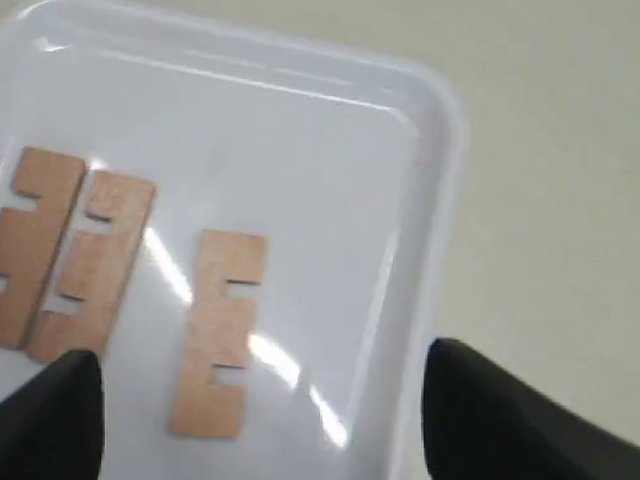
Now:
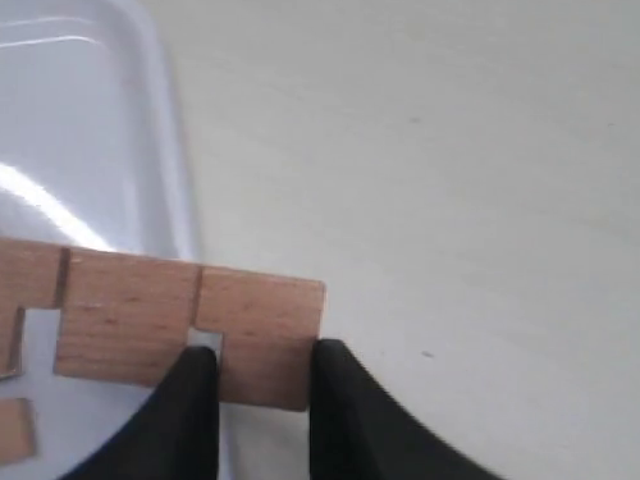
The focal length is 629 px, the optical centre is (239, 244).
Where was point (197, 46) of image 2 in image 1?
[486, 155]
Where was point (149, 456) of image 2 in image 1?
on the gripper
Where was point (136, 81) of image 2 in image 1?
[427, 165]
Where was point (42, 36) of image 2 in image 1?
[359, 98]
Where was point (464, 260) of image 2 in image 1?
out of view
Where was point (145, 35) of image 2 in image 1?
[451, 131]
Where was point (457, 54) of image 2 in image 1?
out of view
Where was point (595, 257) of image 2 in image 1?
out of view
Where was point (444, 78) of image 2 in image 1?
out of view
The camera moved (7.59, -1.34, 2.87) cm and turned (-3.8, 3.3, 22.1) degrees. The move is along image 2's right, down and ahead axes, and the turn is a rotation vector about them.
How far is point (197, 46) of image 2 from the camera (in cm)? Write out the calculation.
Same point in image 1: (486, 155)
Lens distortion: small
Without the rotation = (486, 155) rotated by (3.8, -3.3, -22.1) degrees = (391, 35)
Shift in x = 391 - 197 = 194 px
Pixels from centre = 391 - 239 = 152 px
Depth = (focal length * move right - pixels from centre * move ahead) / shift = (629 * 7.59 - 152 * 2.87) / 194 = (4774.11 - 436.24) / 194 = 4337.87 / 194 = 22.4 cm
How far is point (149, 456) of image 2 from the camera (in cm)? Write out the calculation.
Same point in image 1: it moves with the camera, so can't triangulate
Estimated depth ~ 7.7 cm
